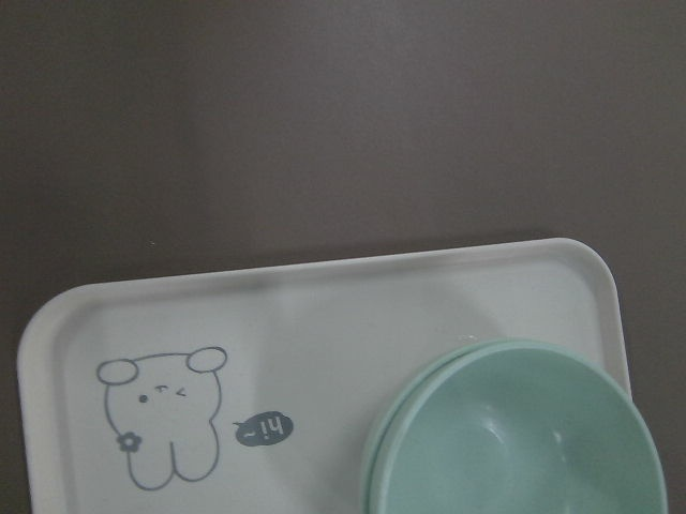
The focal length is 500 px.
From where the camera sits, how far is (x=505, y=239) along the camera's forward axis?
0.28 meters

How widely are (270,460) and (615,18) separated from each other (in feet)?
1.05

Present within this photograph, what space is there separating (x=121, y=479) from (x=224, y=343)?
7.6 cm

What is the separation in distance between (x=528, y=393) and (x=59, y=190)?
24.2cm

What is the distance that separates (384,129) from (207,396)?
16.4 centimetres

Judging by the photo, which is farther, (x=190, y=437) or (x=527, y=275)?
(x=527, y=275)

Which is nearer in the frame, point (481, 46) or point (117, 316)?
point (117, 316)

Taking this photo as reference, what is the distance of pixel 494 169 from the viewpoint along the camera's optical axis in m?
0.28

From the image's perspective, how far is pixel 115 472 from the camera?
0.23 m

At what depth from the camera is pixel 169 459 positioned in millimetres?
233

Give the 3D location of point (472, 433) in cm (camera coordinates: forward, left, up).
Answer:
(25.0, -6.4, -8.7)

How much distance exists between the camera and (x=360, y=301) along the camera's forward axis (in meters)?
0.26

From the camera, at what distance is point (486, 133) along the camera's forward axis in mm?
279

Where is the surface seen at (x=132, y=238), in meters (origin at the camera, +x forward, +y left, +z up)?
(0.237, 0.100, 0.010)

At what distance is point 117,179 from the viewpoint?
23.7cm

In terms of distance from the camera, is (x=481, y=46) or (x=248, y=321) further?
(x=481, y=46)

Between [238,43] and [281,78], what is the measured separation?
0.03 meters

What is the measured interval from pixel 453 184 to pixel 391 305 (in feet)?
0.25

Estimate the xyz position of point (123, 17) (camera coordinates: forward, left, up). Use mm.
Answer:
(242, 107, 118)

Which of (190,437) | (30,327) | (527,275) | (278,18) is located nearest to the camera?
(30,327)

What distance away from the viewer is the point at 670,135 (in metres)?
0.30

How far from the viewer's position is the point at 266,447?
24.2cm

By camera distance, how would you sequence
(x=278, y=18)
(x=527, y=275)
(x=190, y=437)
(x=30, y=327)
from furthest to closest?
(x=527, y=275)
(x=278, y=18)
(x=190, y=437)
(x=30, y=327)
